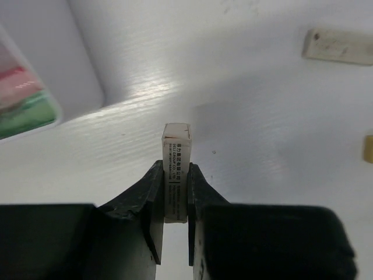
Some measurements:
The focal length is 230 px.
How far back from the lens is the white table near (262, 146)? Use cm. 19.5 cm
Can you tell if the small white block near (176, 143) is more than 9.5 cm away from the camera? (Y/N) Y
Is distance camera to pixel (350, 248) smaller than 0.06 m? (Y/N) Y
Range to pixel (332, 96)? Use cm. 18.4 cm
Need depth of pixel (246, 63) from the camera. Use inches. 7.0 in
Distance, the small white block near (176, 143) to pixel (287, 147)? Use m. 0.116 m
